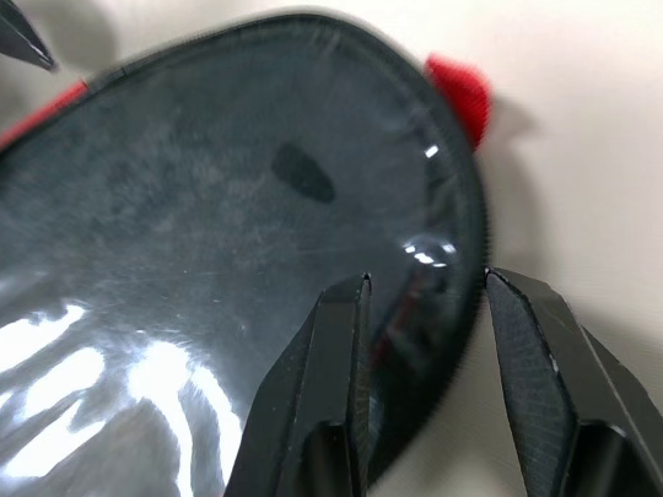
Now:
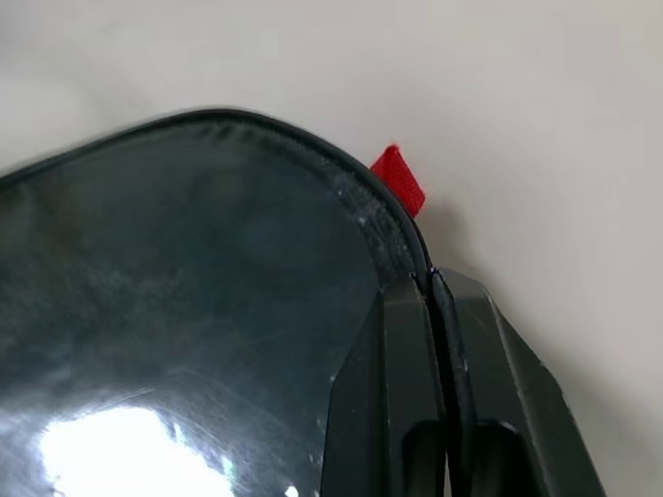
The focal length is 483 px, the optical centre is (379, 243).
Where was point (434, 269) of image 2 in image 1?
on the gripper
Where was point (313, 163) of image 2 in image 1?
moved
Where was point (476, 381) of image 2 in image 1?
on the gripper
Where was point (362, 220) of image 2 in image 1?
moved
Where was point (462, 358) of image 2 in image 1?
on the gripper
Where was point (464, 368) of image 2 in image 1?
on the gripper
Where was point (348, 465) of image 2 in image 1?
on the gripper
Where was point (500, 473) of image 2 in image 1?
on the gripper
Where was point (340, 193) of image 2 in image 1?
moved
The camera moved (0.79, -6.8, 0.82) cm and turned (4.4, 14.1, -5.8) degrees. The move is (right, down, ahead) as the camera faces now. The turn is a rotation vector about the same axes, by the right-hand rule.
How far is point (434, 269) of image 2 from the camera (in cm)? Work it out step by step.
In image 1: it moves with the camera, so can't triangulate
Depth ≈ 9.5 cm
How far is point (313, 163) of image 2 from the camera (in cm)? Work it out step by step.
In image 1: it moved, so can't triangulate
Depth ≈ 13.0 cm
